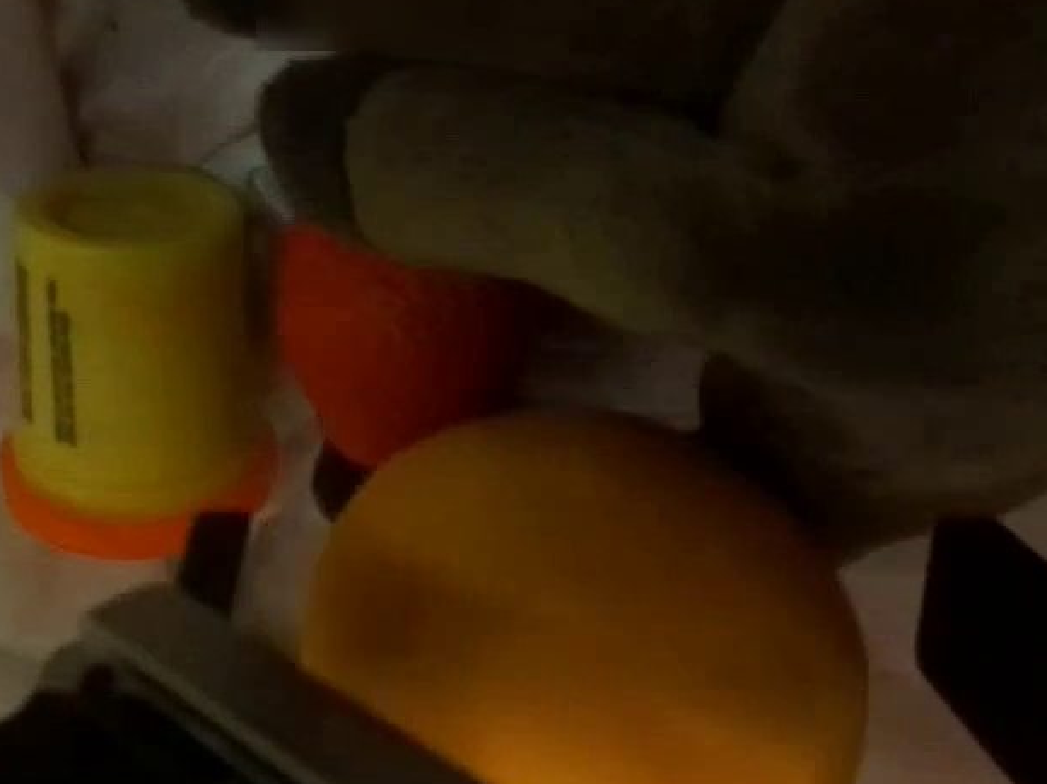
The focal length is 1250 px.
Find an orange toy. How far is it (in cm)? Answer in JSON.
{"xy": [591, 634], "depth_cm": 15.3}
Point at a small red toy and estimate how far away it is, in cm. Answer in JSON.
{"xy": [385, 344], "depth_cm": 19.9}
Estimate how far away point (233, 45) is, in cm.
21.4
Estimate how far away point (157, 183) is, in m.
0.23
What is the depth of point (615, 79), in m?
0.15
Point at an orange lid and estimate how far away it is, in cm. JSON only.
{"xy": [105, 532], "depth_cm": 23.1}
